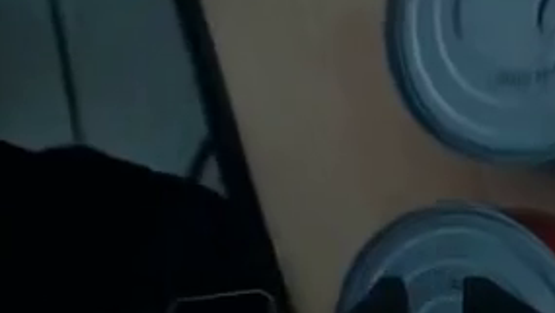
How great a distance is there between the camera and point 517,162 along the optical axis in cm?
14.5

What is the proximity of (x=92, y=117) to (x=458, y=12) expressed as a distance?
0.29 m

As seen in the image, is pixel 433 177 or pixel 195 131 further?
pixel 195 131

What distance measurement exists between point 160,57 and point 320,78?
12.8 centimetres

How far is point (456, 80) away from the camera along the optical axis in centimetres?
15.8

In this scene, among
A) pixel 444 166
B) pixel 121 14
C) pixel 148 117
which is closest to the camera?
pixel 444 166

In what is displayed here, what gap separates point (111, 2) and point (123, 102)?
0.07 meters

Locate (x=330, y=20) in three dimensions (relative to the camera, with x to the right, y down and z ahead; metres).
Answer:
(0.021, -0.053, 0.247)

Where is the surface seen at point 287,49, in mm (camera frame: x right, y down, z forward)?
(5, -44, 266)

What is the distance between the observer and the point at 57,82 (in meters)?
0.46

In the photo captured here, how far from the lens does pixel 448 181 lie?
19.8 centimetres

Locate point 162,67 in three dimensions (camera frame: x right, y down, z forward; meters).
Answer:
(-0.058, -0.046, 0.346)

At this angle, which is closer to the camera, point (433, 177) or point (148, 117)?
point (433, 177)

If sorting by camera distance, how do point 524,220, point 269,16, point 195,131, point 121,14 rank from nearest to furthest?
point 524,220 → point 269,16 → point 195,131 → point 121,14

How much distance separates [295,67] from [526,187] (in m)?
0.12

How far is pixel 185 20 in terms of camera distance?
33.0cm

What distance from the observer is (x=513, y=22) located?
5.83 inches

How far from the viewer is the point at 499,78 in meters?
0.15

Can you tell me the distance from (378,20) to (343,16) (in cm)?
1.9

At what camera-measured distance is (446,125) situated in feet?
0.53

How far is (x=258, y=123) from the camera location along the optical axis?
0.28 m

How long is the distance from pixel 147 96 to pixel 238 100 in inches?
3.34
